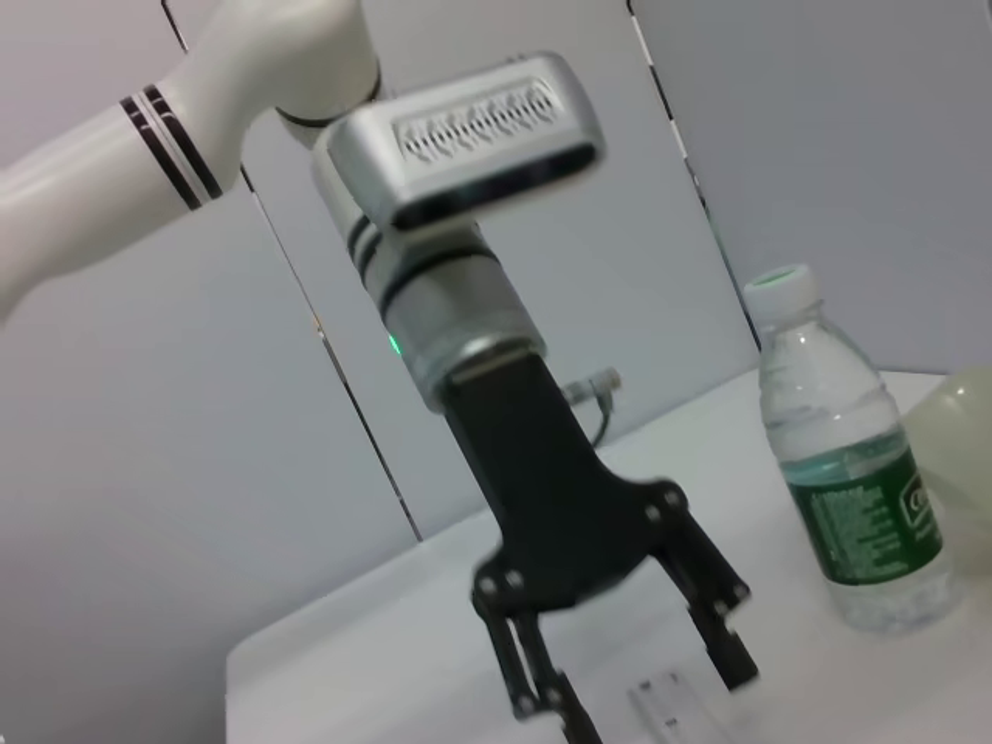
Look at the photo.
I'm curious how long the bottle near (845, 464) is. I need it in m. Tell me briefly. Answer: In real life, the bottle near (845, 464) is about 0.180m long.
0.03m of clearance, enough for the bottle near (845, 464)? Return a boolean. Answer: False
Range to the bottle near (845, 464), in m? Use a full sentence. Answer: As far as I can tell, the bottle near (845, 464) is 0.432m from the camera.
